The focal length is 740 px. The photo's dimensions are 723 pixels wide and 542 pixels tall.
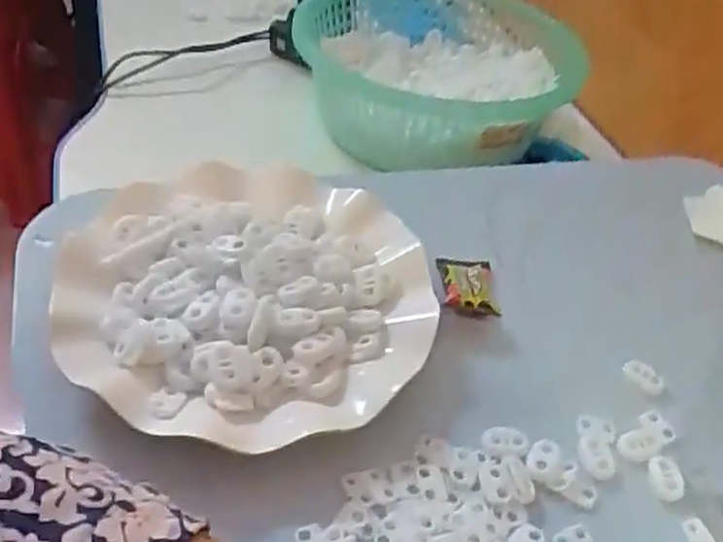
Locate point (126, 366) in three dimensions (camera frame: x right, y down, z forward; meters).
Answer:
(-0.105, 0.043, 0.334)

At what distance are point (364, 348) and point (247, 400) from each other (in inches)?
2.54

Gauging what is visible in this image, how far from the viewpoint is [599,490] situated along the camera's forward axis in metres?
0.34

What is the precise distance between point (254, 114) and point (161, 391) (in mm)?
457

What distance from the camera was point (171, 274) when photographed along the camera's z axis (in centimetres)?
37.4

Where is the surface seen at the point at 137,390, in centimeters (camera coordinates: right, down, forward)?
(-9.8, 5.2, 32.5)

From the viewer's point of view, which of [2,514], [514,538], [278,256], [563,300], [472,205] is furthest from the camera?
[472,205]

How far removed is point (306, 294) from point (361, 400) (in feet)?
0.20

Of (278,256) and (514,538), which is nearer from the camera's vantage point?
(514,538)

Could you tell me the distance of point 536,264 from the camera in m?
0.45

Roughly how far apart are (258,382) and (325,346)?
0.04 meters

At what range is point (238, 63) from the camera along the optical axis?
756 mm

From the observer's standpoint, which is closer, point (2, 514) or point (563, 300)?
point (2, 514)

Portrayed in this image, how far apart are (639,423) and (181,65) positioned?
0.56m

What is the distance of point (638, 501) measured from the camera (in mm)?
339

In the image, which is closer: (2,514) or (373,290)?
(2,514)

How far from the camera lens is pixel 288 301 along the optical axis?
0.36 metres

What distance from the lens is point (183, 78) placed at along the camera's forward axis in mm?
722

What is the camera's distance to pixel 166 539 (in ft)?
0.80

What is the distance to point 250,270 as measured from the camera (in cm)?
37.2

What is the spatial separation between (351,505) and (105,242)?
0.597 ft

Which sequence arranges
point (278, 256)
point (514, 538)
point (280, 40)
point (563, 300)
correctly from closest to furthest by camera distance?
point (514, 538) < point (278, 256) < point (563, 300) < point (280, 40)

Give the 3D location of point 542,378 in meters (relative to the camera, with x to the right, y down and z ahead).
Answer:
(0.094, 0.056, 0.386)
